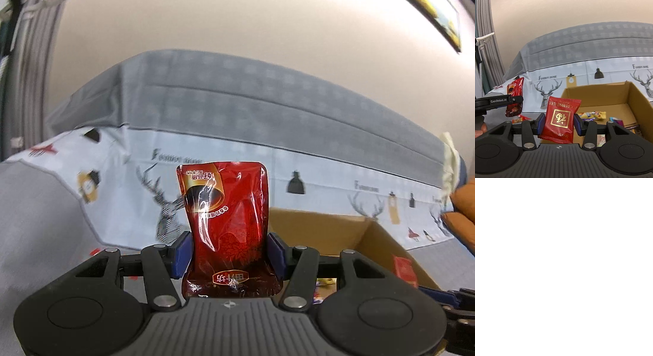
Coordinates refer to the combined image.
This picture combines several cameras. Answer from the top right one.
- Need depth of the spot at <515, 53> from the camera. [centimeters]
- 93.9 cm
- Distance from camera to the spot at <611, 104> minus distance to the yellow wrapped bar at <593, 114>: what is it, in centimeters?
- 6.5 cm
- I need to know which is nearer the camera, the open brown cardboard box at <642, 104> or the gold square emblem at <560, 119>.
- the gold square emblem
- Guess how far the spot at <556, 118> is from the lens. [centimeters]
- 12.5 cm
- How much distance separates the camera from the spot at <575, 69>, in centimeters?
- 62.8 cm
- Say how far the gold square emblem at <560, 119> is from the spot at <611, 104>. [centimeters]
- 37.0 cm
